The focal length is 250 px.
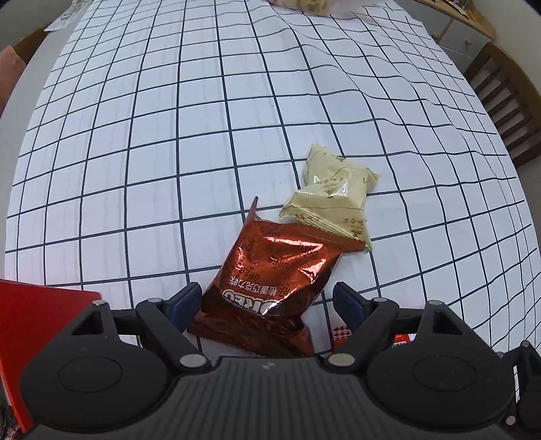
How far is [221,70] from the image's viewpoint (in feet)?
0.75

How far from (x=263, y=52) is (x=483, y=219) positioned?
0.32 metres

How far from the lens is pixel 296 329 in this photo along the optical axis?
0.406 feet

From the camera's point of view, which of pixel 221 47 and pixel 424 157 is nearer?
pixel 424 157

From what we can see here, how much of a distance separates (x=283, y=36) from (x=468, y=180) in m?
0.28

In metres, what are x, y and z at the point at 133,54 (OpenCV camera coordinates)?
(-0.169, -0.216, 0.231)

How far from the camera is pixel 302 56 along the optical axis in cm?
24.0

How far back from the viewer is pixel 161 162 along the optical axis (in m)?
0.19

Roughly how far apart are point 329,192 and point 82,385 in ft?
0.50

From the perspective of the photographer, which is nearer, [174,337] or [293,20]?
[174,337]

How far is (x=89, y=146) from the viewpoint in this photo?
0.19m

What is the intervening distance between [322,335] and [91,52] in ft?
1.46

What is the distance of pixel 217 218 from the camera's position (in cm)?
18.5

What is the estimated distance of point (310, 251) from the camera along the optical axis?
0.453 feet

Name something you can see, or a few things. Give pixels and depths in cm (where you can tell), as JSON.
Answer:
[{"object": "wooden chair", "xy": [507, 101]}, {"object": "snack box", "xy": [30, 321]}, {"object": "shiny brown Oreo bag", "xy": [271, 277], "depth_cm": 13.0}, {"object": "cream packet", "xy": [333, 200], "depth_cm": 15.1}]

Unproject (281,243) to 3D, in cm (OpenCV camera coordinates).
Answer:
(0.8, 1.0, 13.8)

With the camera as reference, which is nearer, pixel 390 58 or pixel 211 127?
pixel 211 127

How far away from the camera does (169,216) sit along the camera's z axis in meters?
0.18
